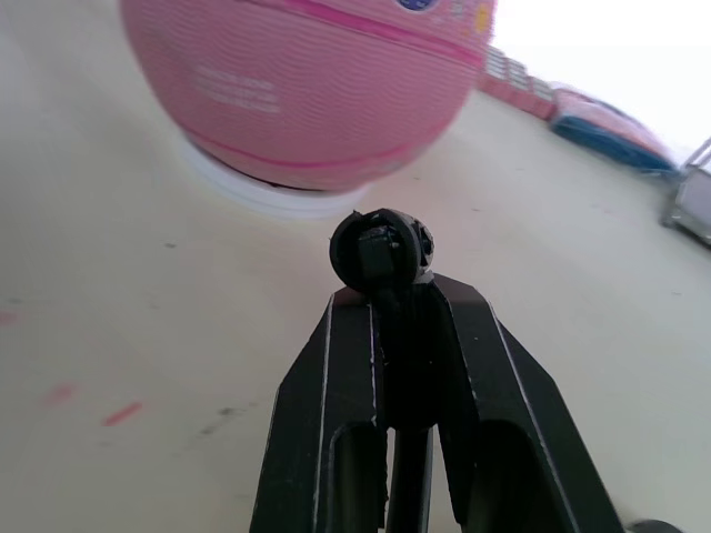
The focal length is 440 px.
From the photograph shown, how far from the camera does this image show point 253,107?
0.173 metres

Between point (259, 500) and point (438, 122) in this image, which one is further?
point (438, 122)

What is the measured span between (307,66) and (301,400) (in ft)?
0.433

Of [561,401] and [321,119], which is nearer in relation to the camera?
[561,401]

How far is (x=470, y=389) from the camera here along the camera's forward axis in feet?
0.202

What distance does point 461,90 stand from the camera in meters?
0.200

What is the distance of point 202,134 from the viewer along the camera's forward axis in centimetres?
19.7

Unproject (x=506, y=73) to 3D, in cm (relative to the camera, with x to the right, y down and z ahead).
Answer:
(20.8, -25.7, 58.7)

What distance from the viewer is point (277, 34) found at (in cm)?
14.9

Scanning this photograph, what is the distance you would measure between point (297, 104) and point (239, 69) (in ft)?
0.081

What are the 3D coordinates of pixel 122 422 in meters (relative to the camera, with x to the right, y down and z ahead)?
(-0.075, 0.052, 0.139)

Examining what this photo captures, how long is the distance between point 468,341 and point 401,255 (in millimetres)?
21

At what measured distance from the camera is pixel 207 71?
6.45 inches

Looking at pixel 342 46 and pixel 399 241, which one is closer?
pixel 399 241

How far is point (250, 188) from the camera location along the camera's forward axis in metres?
0.236

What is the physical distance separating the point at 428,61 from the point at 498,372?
14.5 centimetres

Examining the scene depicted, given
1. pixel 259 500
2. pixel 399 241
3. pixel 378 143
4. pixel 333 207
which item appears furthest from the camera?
pixel 333 207

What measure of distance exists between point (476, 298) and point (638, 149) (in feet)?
1.847

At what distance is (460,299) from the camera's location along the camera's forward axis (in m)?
0.078

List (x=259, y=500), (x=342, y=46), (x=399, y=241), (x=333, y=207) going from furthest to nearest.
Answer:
(x=333, y=207) → (x=342, y=46) → (x=399, y=241) → (x=259, y=500)

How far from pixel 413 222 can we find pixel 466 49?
0.129 metres

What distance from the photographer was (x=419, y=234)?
0.275 feet

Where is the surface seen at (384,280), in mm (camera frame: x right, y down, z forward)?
(6, 4, 81)
